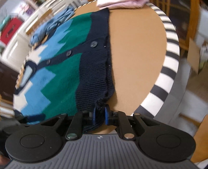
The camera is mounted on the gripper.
Q1. Camera-to-cardigan near [62, 80] range, in mm? Tell me briefly.
A1. Looks like 228 mm.

Q2. What's the z-distance of the point at [158, 107] from the camera, in mm? Answer in a sentence.
A2. I'd say 133 mm.

Q3. Camera distance of the point at [80, 75], in mm? Tell me briefly.
A3. Close to 211 mm.

Q4. From this vantage point, how far off is the point at [81, 22], in mm? Tell me briefly.
A4. About 327 mm from the camera.

Q5. Does the point at [82, 96] lie farther from the camera than the point at [67, 35]? True or false?
A5. false

Q6. In this picture, how far from the camera is the point at [131, 30], in mm? Tell me briefly.
A6. 223 mm or so.

Q7. Find the distance between the cardigan near [62, 80] and the point at [158, 107]. In mm, please. Tell me briefly.
A7. Looks like 214 mm.

